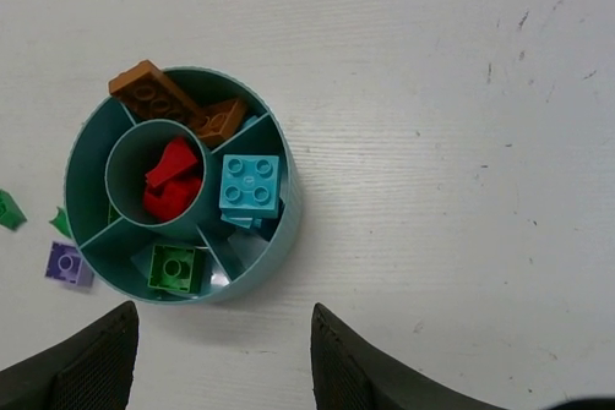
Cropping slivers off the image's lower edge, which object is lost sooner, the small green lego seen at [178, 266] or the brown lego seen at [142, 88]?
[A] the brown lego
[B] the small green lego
[B] the small green lego

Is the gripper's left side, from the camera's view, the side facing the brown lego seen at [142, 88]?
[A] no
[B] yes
[B] yes

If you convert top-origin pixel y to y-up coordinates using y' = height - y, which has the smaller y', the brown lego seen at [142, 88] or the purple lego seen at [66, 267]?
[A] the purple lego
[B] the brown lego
[A] the purple lego

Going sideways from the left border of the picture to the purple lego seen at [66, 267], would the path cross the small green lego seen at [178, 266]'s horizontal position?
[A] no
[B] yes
[A] no

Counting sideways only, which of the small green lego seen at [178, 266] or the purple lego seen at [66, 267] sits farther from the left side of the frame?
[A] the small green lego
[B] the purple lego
[A] the small green lego

